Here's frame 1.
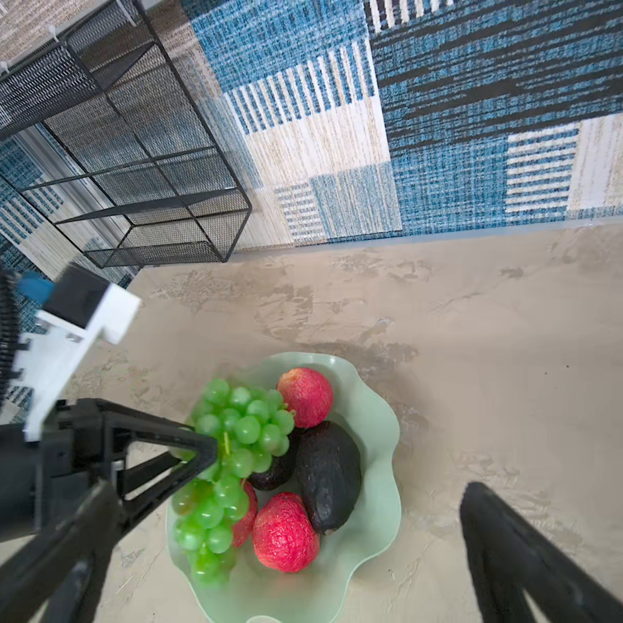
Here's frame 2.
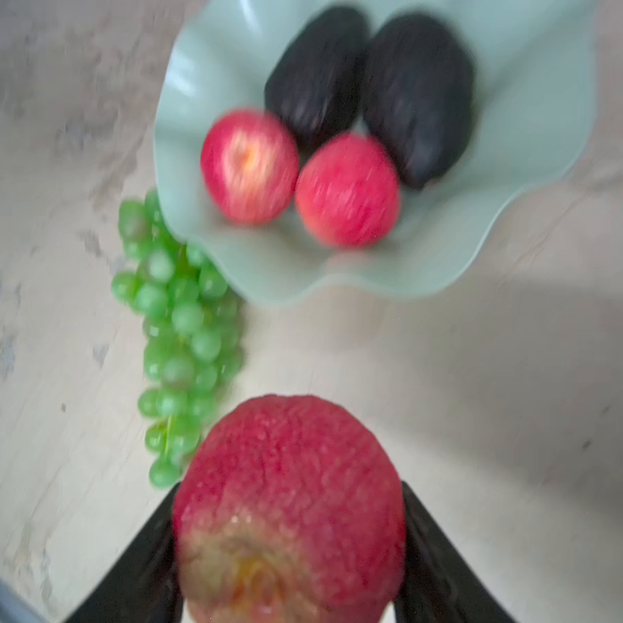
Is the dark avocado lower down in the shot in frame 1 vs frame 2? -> Yes
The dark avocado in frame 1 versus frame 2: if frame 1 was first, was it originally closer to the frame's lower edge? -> Yes
